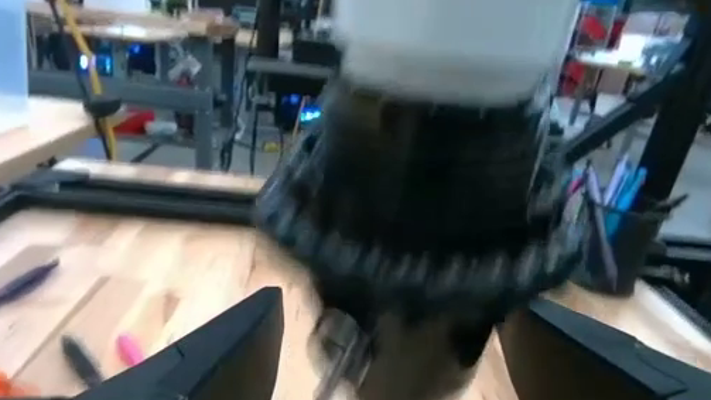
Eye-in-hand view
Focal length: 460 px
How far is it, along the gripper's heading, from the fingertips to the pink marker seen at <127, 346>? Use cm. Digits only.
17.9
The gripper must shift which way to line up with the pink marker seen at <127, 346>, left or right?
left
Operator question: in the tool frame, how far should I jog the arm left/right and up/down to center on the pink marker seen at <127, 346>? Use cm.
left by 16.9, down by 13.4
